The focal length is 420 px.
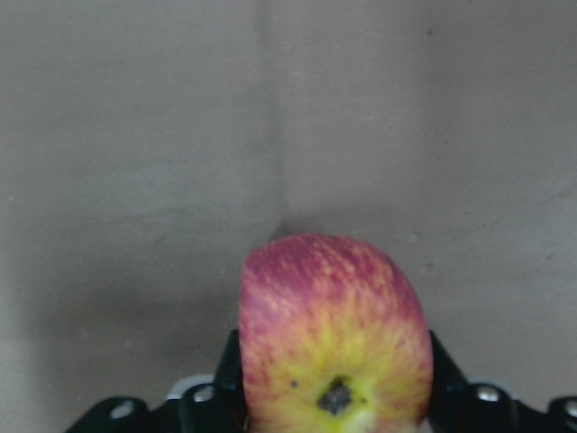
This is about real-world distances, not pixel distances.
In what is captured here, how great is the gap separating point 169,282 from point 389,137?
0.104 meters

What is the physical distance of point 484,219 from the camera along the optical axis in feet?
0.545

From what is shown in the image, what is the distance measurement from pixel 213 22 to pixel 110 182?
0.072 metres

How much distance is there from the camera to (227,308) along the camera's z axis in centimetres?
16.9

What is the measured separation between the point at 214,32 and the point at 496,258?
0.141 m

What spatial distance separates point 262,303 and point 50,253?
99 millimetres

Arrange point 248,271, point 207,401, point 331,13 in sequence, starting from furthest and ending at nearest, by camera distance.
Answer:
point 331,13, point 248,271, point 207,401

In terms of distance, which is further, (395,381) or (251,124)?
(251,124)

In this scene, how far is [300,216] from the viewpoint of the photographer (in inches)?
6.48

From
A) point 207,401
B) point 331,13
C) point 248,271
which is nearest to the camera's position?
point 207,401

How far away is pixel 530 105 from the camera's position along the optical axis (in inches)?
6.34

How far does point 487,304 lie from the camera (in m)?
0.171

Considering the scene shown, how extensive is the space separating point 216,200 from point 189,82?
46 millimetres

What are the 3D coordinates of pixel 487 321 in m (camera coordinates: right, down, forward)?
(0.080, 0.042, 0.171)

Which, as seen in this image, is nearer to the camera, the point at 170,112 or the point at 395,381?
the point at 395,381

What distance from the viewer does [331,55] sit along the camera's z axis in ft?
0.517

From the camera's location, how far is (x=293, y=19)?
0.156 meters

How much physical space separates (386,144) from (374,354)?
0.273 feet

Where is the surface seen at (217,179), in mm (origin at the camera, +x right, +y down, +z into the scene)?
(-28, -15, 162)

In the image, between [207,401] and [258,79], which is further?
[258,79]

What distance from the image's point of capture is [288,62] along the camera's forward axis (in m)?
0.158

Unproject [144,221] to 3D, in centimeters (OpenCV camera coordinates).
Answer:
(-5.7, 0.1, 16.4)

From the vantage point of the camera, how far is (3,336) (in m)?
0.169
